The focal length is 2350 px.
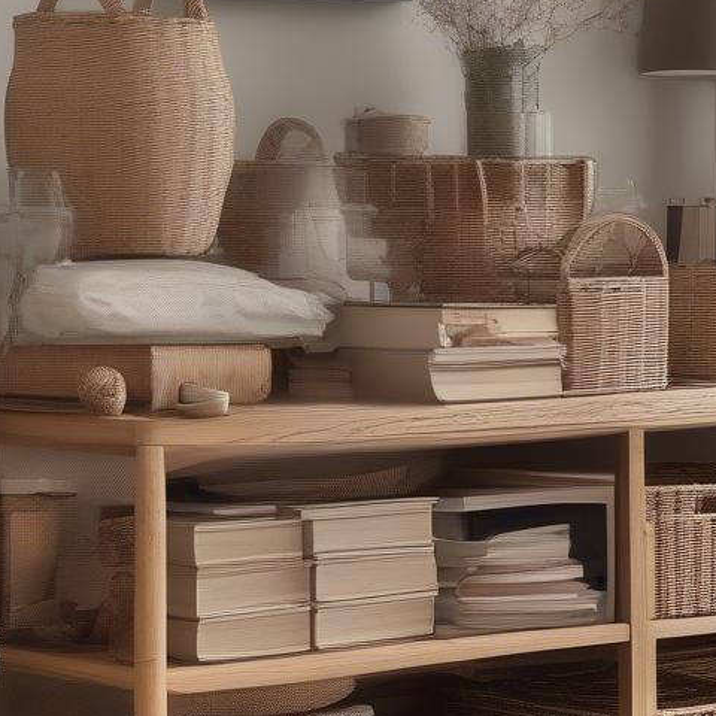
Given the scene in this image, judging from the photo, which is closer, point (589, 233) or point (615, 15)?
point (589, 233)

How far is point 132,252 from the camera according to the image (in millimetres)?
3237

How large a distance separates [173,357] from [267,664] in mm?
429

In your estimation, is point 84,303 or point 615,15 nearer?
point 84,303

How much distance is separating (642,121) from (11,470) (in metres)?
1.52

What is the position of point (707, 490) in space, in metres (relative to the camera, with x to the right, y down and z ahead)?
(0.53, 0.20, 3.60)

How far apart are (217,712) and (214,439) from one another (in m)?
0.42

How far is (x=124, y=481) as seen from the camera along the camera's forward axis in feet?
10.2

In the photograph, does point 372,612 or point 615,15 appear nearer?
point 372,612

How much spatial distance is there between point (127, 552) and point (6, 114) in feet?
2.19

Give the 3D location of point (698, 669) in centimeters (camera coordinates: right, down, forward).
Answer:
(56, 52, 391)

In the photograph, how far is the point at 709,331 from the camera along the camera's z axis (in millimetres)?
3694

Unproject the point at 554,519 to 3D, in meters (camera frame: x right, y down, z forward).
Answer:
(0.29, 0.24, 3.48)

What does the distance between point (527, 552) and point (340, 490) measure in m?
0.30

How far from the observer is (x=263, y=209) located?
3.47m

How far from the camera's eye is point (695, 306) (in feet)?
12.2

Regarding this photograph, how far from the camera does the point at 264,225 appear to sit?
347cm

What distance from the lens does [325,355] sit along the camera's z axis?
11.2 feet

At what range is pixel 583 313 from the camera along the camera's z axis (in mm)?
3436

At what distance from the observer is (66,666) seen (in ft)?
10.2

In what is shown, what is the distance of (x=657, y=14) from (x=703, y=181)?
15.9 inches
